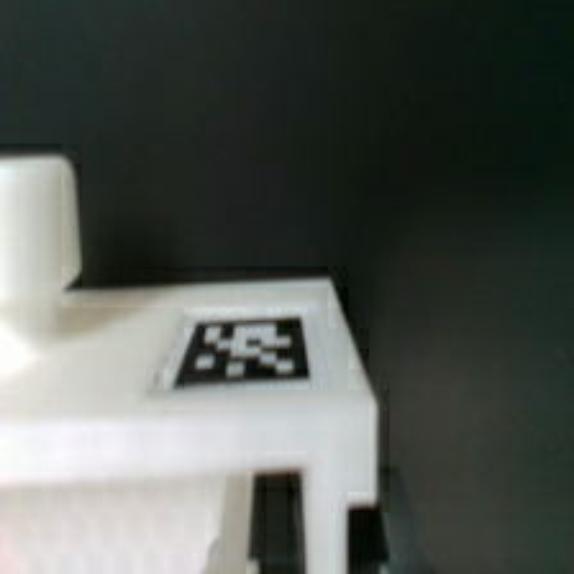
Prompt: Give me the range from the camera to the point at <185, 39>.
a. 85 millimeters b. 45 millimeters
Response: a.

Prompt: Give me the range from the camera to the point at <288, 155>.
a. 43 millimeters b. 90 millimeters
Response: b.

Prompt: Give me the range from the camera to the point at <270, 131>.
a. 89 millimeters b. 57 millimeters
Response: a.

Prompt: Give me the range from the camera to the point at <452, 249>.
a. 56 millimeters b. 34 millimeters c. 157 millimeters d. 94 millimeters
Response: d.

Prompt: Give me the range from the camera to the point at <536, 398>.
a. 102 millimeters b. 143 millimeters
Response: a.

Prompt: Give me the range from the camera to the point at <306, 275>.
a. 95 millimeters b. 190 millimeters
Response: a.

